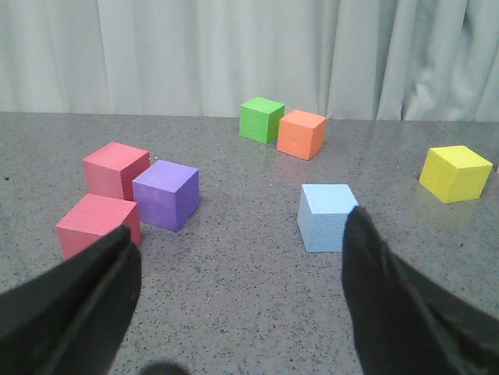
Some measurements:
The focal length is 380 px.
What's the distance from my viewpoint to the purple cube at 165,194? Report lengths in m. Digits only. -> 0.455
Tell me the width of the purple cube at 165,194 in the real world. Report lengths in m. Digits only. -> 0.092
